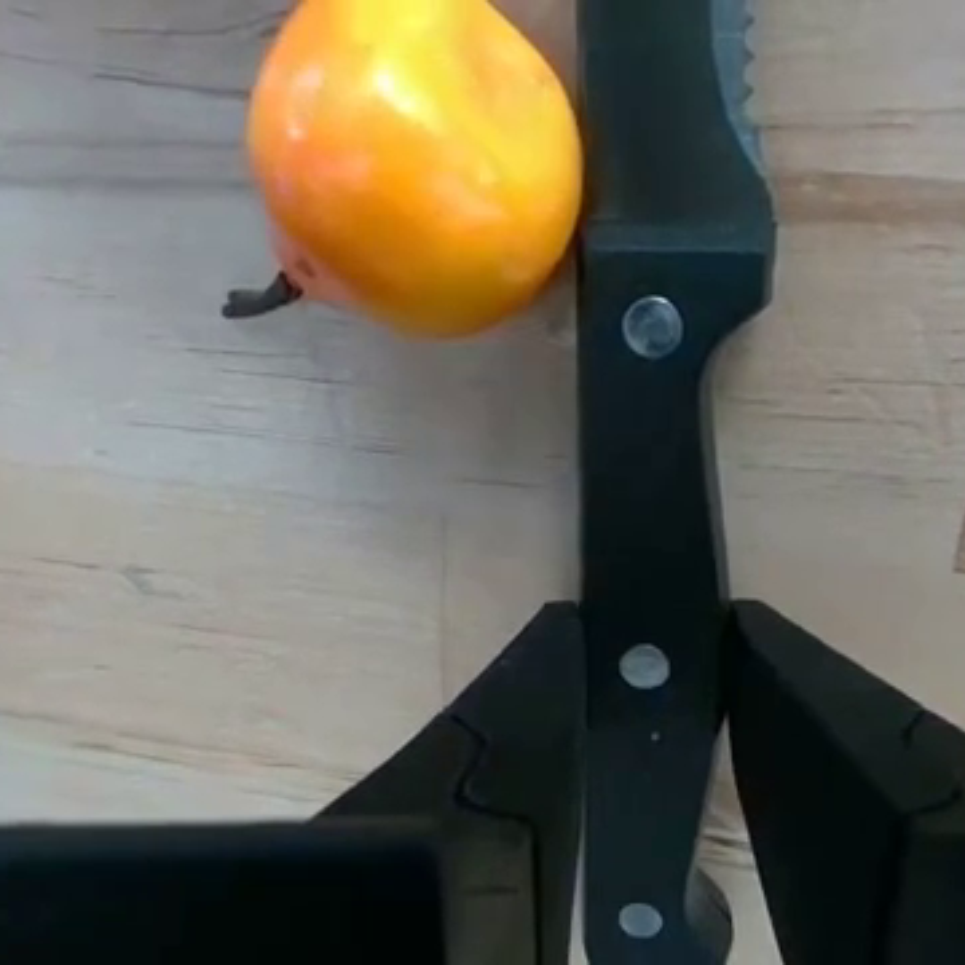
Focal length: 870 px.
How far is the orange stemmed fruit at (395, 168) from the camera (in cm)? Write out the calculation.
Physical size ~ 2.8 cm
Edges: (255, 168), (580, 168)
Size in pixels = 580 - 255 = 325 px
Distance from the camera = focal length * physical size / size in pixels = 870 * 2.8 / 325 = 7.5 cm
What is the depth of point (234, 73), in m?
0.094
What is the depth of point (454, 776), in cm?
6.3
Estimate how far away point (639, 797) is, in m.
0.104
